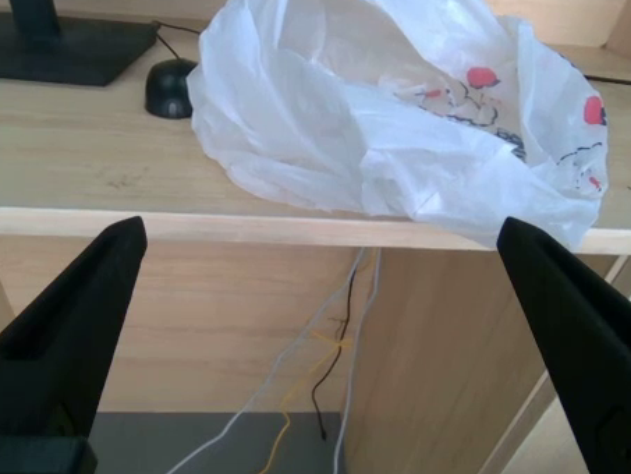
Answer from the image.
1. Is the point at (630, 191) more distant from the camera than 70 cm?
No
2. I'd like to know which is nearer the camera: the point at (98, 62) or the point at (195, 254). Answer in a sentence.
Between the point at (98, 62) and the point at (195, 254), the one that comes first in depth is the point at (98, 62).
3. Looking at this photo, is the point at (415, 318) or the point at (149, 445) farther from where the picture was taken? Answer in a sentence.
Comparing how far the point at (415, 318) and the point at (149, 445) are from the camera, the farther is the point at (149, 445).
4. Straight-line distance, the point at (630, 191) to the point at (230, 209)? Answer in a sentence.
Taking depth into account, the point at (630, 191) and the point at (230, 209) are 27.5 cm apart.
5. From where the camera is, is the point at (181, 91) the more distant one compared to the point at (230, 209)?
Yes
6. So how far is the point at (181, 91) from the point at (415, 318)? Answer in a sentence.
The 3D distance between the point at (181, 91) and the point at (415, 318) comes to 47.7 cm.
